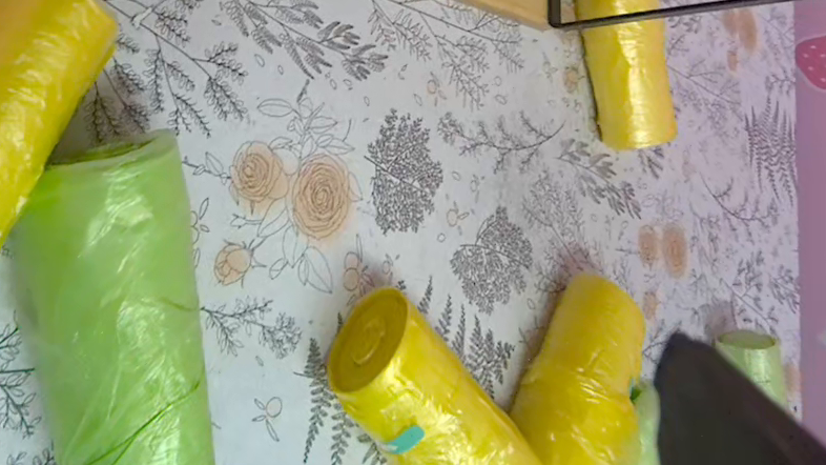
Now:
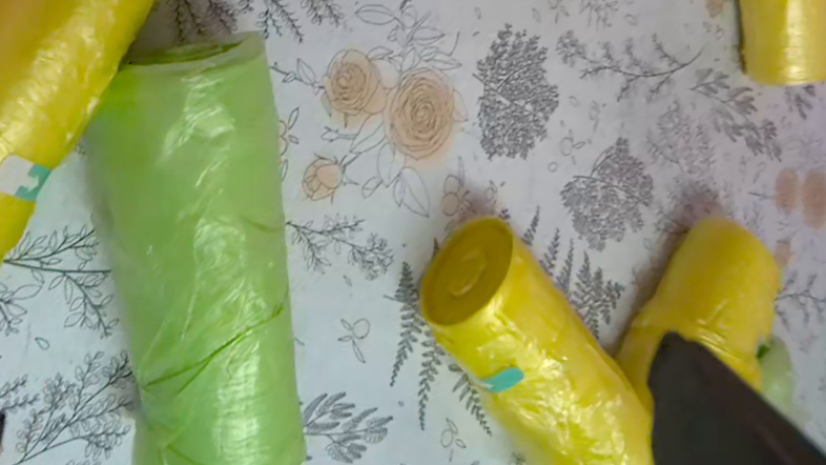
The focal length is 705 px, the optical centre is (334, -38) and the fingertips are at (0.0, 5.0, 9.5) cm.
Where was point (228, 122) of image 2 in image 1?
[146, 211]
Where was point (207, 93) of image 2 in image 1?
[127, 185]
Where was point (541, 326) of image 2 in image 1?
[437, 383]
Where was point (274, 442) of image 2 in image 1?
out of view
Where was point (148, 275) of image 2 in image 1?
[73, 362]
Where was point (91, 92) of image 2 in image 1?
[20, 191]
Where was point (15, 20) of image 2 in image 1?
out of view
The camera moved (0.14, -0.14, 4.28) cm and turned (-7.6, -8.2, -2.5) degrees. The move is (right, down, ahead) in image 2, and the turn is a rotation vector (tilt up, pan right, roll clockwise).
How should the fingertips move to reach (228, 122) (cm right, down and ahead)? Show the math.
Same point in image 1: (146, 211)
Lens distortion: small, but non-square pixels can throw off triangulation
Depth ≈ 22.7 cm
Right of the camera ≈ -3.4 cm
Down from the camera ≈ 4.8 cm
From the fingertips = (right, down, depth) − fingertips = (-3.4, 4.8, 22.7) − (0.0, 5.0, 9.5) = (-3.4, -0.2, 13.2) cm
Between the fingers? no
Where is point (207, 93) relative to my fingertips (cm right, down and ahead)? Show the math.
Same point in image 1: (127, 185)
Lens distortion: small
Without the rotation = (127, 185) rotated by (7.6, 8.2, 2.5) degrees = (231, 74)
Parallax in x = 231 − 207 = 24 px
Pixels from centre = 231 − 334 = -103 px
Depth = (focal length × move right − pixels from centre × move ahead) ÷ parallax = (705 × 0.14 − (-103) × 4.28) ÷ 24 = (98.7 − (-440.84)) ÷ 24 = 539.54 ÷ 24 = 22.5 cm
Right of the camera ≈ -4.0 cm
Down from the camera ≈ 3.9 cm
From the fingertips = (right, down, depth) − fingertips = (-4.0, 3.9, 22.5) − (0.0, 5.0, 9.5) = (-4.0, -1.1, 13.0) cm
Between the fingers? no
